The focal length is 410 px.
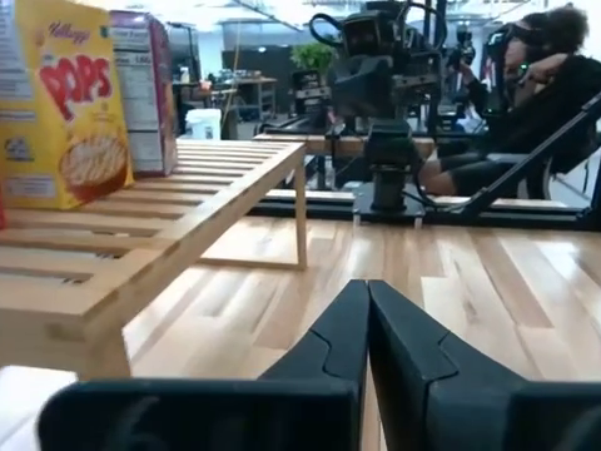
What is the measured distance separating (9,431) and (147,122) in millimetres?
254

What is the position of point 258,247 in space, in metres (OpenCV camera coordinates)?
(-0.064, 0.034, 0.640)

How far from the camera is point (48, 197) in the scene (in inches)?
10.12

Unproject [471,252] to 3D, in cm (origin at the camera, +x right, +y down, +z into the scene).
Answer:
(25.7, 4.1, 59.1)

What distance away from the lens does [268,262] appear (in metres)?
0.569

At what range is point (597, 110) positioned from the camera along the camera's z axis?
59.9cm

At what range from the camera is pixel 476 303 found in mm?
457

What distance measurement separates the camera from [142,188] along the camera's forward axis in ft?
1.032

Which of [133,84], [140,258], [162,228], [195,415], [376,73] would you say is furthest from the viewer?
[376,73]

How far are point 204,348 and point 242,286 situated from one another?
0.127 meters

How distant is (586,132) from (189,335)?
2.176 feet

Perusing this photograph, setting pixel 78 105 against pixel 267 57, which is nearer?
pixel 78 105

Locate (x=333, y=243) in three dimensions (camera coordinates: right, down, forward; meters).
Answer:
(0.053, 0.029, 0.641)

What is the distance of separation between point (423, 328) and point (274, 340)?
353 millimetres

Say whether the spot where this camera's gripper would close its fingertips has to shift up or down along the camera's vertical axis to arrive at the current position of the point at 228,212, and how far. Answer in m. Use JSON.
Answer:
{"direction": "up", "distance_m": 0.029}

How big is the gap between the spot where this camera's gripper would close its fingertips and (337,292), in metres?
0.394

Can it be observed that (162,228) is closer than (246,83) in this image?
Yes

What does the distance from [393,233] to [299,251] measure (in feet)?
0.655

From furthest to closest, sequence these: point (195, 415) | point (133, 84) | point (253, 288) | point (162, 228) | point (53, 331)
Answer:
point (253, 288) > point (133, 84) > point (162, 228) > point (53, 331) > point (195, 415)

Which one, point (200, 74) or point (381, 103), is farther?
point (200, 74)

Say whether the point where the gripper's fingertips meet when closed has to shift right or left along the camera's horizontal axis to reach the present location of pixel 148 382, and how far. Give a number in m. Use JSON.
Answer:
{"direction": "left", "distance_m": 0.032}

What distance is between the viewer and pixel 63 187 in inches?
10.05

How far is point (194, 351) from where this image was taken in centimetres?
40.0

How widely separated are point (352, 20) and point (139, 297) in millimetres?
415

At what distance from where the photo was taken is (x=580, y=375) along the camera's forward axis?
0.337m

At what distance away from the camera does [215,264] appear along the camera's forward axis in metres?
0.585

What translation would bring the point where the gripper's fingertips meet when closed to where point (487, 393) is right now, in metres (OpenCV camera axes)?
(0.000, -0.003, -0.068)
